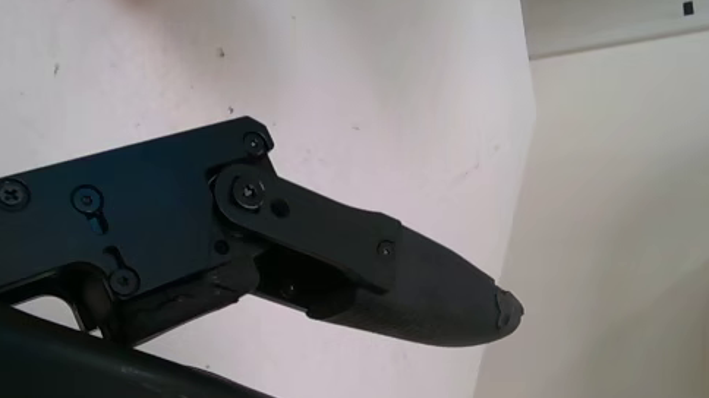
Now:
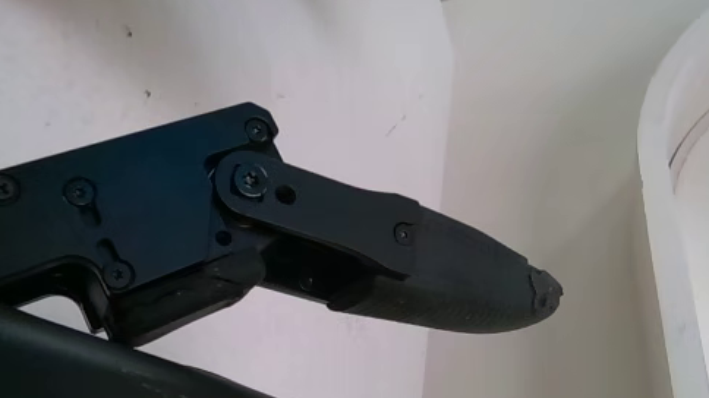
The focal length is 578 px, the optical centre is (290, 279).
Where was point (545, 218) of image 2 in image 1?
[614, 287]
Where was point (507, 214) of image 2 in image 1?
[574, 277]
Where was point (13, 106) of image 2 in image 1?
[110, 105]
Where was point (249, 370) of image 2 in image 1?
[288, 387]
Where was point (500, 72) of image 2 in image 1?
[585, 134]
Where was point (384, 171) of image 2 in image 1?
[450, 217]
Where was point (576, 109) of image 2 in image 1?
[661, 180]
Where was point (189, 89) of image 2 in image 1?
[270, 112]
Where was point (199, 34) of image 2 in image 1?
[287, 62]
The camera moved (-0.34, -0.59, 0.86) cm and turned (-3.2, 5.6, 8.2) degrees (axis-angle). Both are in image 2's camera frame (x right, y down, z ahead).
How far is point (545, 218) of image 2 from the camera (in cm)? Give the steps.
In image 1: (614, 287)
Lens distortion: small
With the camera's turn undone = (614, 287) rotated by (3.2, -5.6, -8.2) degrees = (540, 215)
Parallax in x = 540 - 545 = -5 px, too small to triangulate
Depth ≈ 88.5 cm
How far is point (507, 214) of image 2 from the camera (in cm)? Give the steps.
In image 1: (574, 277)
Lens distortion: small
With the camera's turn undone = (574, 277) rotated by (3.2, -5.6, -8.2) degrees = (503, 210)
Parallax in x = 503 - 507 = -4 px, too small to triangulate
Depth ≈ 90.8 cm
